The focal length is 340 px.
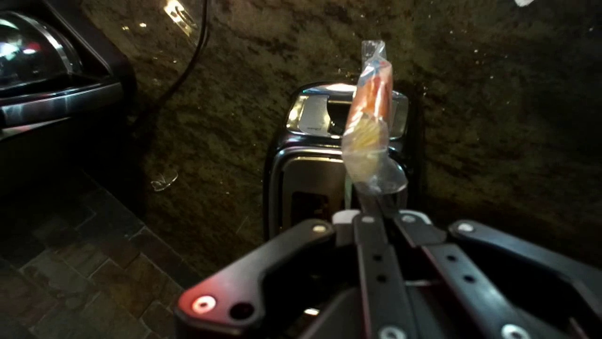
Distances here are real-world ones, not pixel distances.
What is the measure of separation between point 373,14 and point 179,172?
386 millimetres

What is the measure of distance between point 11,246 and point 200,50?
1.249 ft

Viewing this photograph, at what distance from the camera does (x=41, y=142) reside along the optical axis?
0.439 metres

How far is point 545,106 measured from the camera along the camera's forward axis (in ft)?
1.378

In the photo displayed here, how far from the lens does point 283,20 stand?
17.34 inches

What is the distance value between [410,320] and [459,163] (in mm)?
447

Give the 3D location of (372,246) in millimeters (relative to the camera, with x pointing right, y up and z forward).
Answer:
(21, -23, 104)

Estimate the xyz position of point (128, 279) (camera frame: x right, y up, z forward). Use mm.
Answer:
(-291, -181, 574)

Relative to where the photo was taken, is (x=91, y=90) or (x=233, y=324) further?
(x=91, y=90)

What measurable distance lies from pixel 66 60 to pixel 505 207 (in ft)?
2.070

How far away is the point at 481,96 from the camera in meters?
0.430

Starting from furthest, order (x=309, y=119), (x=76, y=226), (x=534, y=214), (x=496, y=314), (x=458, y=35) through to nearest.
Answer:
1. (x=76, y=226)
2. (x=534, y=214)
3. (x=458, y=35)
4. (x=309, y=119)
5. (x=496, y=314)

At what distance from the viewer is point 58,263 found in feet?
1.679

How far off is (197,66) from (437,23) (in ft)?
1.052

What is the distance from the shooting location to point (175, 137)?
55.3cm

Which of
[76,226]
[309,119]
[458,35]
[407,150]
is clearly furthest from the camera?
[76,226]

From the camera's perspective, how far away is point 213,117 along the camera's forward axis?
1.714 ft

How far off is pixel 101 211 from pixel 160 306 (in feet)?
0.643

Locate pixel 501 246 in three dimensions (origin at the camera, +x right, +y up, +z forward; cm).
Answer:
(6.3, -2.4, 11.0)

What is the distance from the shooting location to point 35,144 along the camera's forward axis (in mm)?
429

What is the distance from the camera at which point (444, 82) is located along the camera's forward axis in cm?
43.2

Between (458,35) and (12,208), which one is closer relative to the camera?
(458,35)
